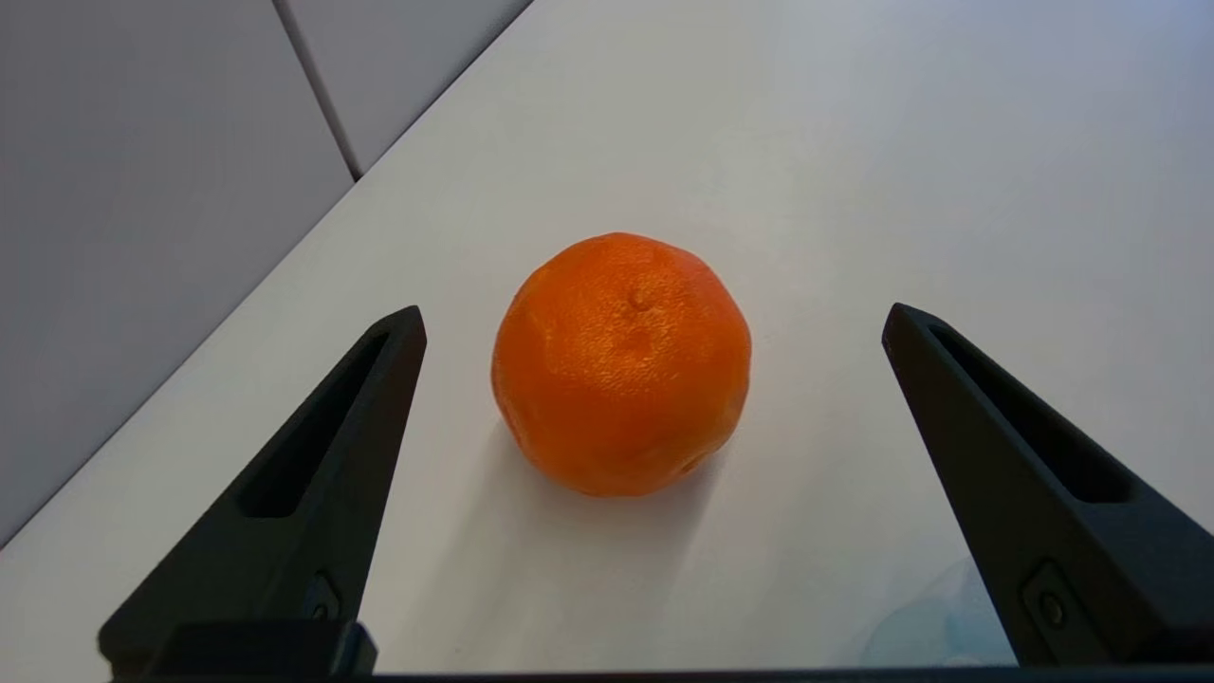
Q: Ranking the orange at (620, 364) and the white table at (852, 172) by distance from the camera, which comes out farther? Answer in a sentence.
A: Looking at the orange at (620, 364) and the white table at (852, 172), the one further back is the white table.
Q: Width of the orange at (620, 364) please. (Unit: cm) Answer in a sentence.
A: Side to side, the width of the orange at (620, 364) is about 7.1 centimetres.
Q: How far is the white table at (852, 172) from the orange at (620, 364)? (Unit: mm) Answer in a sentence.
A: Measured point to point, the white table at (852, 172) and the orange at (620, 364) are 190 millimetres apart.
